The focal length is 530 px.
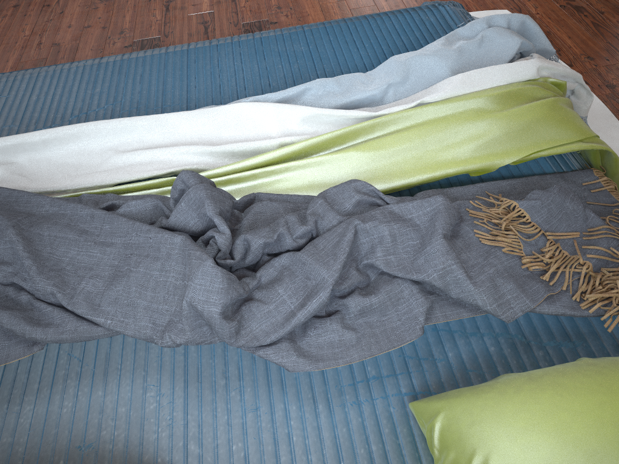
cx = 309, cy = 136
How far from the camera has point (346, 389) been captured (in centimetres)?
98

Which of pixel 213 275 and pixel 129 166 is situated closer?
pixel 213 275

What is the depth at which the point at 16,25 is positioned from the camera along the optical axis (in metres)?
2.78

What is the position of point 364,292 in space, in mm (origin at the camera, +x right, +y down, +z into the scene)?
(106, 301, 1019)

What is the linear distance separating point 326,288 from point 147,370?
404 millimetres

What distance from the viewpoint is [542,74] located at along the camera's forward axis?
4.97 ft

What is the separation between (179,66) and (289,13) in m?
0.96

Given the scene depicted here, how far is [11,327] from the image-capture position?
98 centimetres

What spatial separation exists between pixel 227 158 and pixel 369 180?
1.31 feet

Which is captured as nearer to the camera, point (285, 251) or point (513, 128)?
point (285, 251)

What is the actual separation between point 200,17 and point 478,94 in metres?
1.69

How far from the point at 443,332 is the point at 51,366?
79 centimetres

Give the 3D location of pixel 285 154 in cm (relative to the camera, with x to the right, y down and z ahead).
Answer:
(-6, 5, 134)

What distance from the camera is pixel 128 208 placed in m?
1.16

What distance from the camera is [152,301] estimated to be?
3.23 feet

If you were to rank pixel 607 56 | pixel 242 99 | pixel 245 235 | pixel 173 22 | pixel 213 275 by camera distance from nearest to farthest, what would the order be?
pixel 213 275, pixel 245 235, pixel 242 99, pixel 607 56, pixel 173 22

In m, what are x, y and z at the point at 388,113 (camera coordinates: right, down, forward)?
(0.22, -0.06, 1.44)

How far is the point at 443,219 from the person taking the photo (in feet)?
3.53

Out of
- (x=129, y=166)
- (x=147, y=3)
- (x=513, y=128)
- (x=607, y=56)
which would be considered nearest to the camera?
(x=513, y=128)

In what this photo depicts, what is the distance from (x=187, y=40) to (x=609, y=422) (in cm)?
222

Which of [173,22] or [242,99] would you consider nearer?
[242,99]

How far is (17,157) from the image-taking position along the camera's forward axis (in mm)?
1451

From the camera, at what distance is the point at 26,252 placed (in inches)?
42.3
